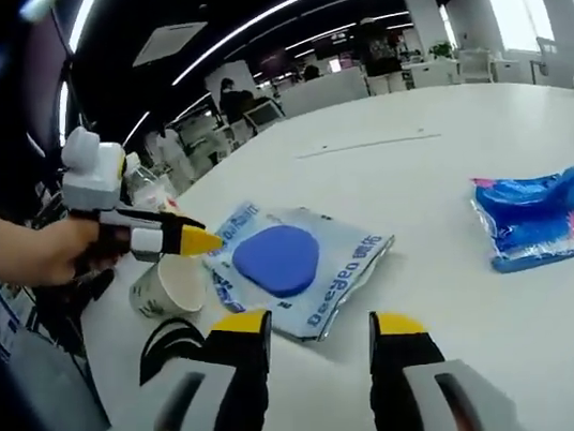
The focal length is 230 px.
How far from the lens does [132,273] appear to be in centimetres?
38.4

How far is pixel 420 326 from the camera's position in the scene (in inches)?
3.14

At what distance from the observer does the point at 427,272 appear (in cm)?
14.0

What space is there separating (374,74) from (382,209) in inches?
100.14

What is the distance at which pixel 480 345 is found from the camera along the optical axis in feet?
0.257

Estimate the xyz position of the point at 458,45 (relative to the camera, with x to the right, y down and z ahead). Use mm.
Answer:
(3516, -3737, 2708)

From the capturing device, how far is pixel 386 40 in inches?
67.34

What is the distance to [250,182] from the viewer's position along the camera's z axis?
1.558 ft

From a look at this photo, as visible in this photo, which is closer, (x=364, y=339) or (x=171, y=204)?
(x=364, y=339)

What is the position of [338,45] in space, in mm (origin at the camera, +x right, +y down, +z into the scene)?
(653, -2452, 2513)

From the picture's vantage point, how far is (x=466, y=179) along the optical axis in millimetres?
193

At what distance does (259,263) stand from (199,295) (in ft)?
0.266

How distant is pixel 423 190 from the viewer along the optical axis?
215 mm

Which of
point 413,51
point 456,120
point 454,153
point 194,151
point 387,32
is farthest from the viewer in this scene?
point 194,151

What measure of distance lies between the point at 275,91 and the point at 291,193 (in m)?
3.595

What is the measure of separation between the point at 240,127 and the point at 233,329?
11.261 ft

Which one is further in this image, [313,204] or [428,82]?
[428,82]

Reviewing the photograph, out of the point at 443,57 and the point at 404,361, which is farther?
the point at 443,57

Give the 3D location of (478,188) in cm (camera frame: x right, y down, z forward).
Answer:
(15.0, -2.2, 13.1)

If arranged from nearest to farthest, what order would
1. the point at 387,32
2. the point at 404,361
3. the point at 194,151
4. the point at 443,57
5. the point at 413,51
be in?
the point at 404,361 → the point at 387,32 → the point at 443,57 → the point at 413,51 → the point at 194,151

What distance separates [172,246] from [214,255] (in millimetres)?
84

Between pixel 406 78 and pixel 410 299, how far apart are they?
10.063 ft

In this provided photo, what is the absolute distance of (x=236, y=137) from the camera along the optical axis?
11.009 feet
